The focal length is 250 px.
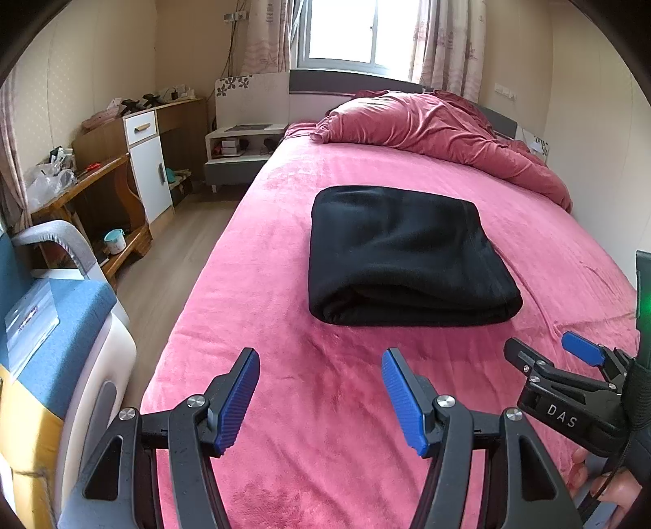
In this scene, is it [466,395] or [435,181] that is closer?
[466,395]

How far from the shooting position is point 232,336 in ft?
0.914

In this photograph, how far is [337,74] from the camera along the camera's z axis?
4.119ft

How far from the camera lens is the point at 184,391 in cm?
22.2

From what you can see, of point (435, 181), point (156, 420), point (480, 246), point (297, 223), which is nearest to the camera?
point (156, 420)

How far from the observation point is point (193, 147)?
1606mm

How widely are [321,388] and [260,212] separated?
14.79 inches

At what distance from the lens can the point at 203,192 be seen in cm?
164.3

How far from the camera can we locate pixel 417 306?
0.264 m

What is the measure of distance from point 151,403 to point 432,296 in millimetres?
333

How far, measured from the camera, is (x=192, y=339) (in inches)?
10.69

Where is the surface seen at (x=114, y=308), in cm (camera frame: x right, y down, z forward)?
(-64.4, 8.0, 58.9)

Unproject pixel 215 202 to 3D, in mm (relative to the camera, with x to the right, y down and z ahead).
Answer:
(-700, -545, 1519)

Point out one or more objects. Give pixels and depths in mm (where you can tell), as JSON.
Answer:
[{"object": "black pants", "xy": [403, 252], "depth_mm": 290}, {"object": "pink bed cover", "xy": [285, 228], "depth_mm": 441}, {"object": "crumpled red duvet", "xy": [440, 130], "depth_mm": 914}, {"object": "blue-cushioned chair", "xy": [80, 332]}, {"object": "nightstand", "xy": [240, 151], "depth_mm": 1512}]

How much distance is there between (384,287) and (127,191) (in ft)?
4.138

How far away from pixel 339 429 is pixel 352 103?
1.279 m

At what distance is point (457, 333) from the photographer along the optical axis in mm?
287

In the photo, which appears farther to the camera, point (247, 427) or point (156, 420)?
point (247, 427)
